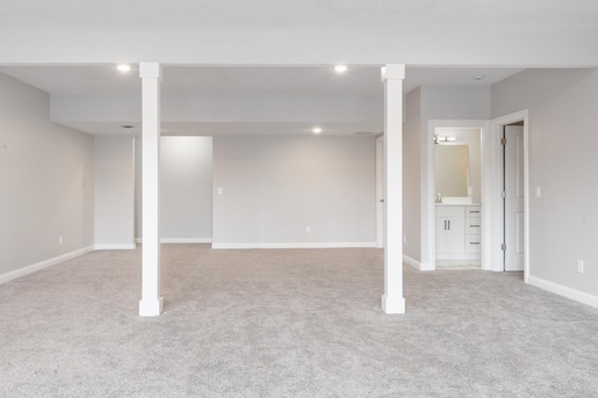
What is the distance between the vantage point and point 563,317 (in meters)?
3.88

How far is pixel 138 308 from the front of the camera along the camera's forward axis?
13.2ft

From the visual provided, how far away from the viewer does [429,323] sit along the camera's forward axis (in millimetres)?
3685

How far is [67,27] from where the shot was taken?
11.8ft

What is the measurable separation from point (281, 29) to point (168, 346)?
2748 mm

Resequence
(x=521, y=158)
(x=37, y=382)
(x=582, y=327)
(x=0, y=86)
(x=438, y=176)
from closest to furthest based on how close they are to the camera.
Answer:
(x=37, y=382)
(x=582, y=327)
(x=0, y=86)
(x=521, y=158)
(x=438, y=176)

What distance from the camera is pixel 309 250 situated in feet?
26.1

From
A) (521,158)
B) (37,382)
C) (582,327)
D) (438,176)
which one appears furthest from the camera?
(438,176)

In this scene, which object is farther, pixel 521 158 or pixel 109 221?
pixel 109 221

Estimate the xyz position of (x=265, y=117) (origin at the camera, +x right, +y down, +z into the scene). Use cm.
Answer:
(-51, -121, 638)

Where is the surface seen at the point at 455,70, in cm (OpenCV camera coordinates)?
(180, -149, 503)

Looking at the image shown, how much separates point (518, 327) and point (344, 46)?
2.77 metres

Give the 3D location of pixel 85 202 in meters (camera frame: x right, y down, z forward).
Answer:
(-3.74, 0.06, 7.40)

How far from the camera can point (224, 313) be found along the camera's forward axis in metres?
3.89

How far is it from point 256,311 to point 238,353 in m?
1.01

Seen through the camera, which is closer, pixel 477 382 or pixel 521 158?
pixel 477 382

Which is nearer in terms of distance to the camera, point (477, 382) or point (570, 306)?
point (477, 382)

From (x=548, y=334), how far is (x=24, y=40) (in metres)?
4.93

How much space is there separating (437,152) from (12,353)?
6.91 m

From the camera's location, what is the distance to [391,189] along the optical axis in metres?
3.99

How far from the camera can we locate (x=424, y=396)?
2.40 m

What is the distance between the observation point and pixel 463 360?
289cm

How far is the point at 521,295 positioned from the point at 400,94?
2.49 meters
